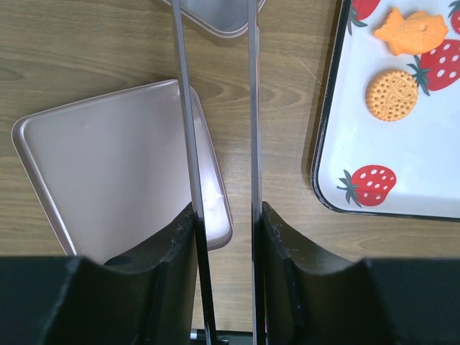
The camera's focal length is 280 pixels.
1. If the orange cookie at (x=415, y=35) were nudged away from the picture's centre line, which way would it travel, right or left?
right
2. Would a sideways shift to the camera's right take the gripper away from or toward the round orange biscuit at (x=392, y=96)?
toward
